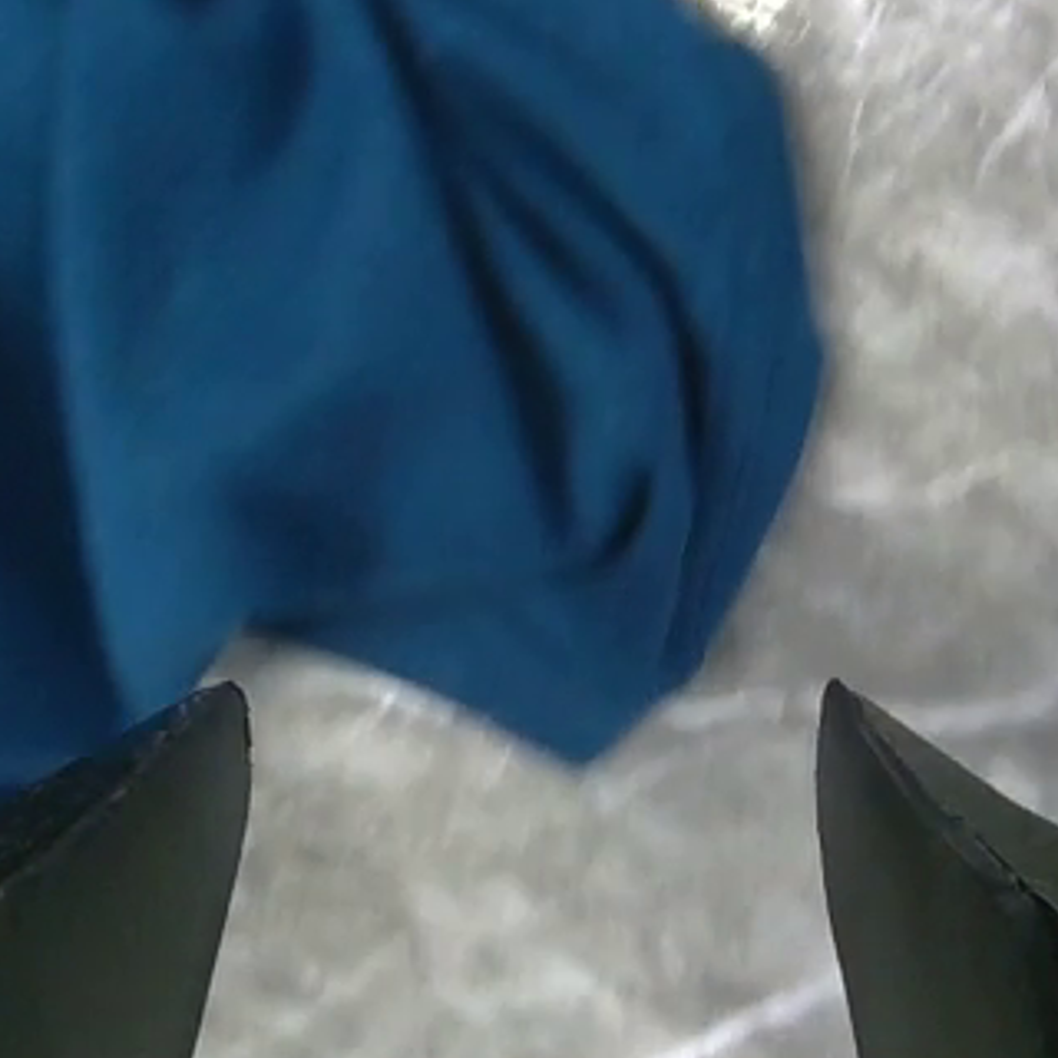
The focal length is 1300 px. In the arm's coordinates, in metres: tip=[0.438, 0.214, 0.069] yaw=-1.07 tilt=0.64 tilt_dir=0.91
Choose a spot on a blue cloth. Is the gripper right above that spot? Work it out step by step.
Blue cloth: at (77, 239)
Spot straight below the gripper: (620, 615)
Offset right in the picture ~ -0.058 m
Offset up in the picture ~ 0.054 m
Picture right, in the arm's axes = (cos(yaw), sin(yaw)) = (cos(-1.07), sin(-1.07)) = (0.480, -0.877)
Picture up, in the arm's axes = (-sin(yaw), cos(yaw)) = (0.877, 0.480)
Move = offset right * picture right + offset up * picture up = -0.058 * (0.480, -0.877) + 0.054 * (0.877, 0.480) = (0.020, 0.077) m
Target = tip + move = (0.438, 0.214) + (0.020, 0.077) = (0.458, 0.291) m
Distance to move = sqrt(0.020**2 + 0.077**2) = 0.080 m
Lined up (within 0.02 m)? 0.080 >= 0.02, so no
